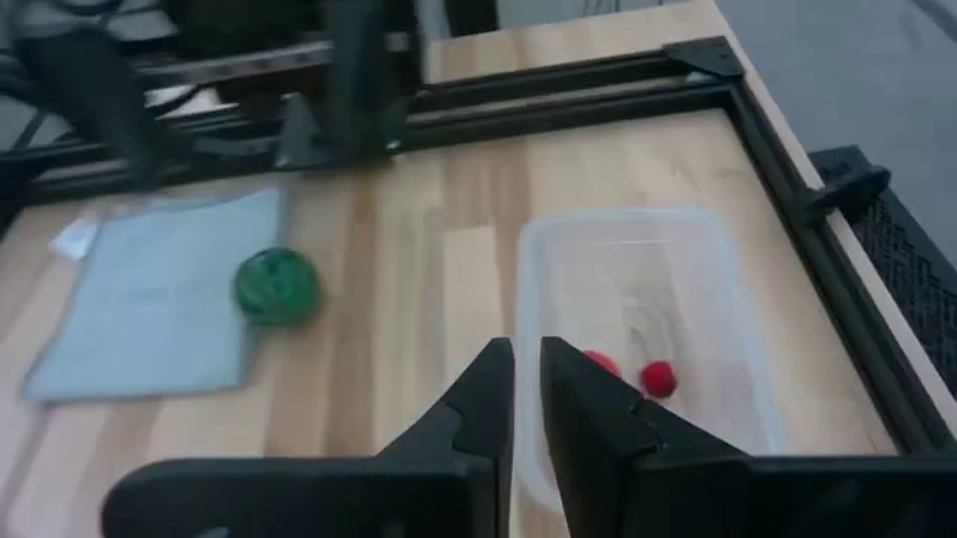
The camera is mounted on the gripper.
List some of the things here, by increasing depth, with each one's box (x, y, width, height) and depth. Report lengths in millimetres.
1. green ball: [233, 248, 88, 78], 345 mm
2. clear plastic container: [516, 209, 269, 304], 360 mm
3. light blue cloth: [24, 188, 262, 213], 393 mm
4. black metal frame: [0, 37, 954, 416], 450 mm

